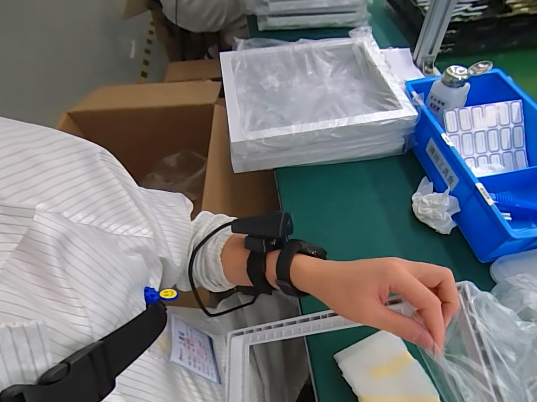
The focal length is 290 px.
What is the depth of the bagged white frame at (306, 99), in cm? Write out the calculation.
Opposite edges: (228, 131), (415, 108)
Physical size ~ 37.3 cm
Size in the image = sqrt((415 - 228)**2 + (131 - 108)**2) = 188 px
Distance from the camera = focal length * physical size / size in the image = 290 * 37.3 / 188 = 57.5 cm
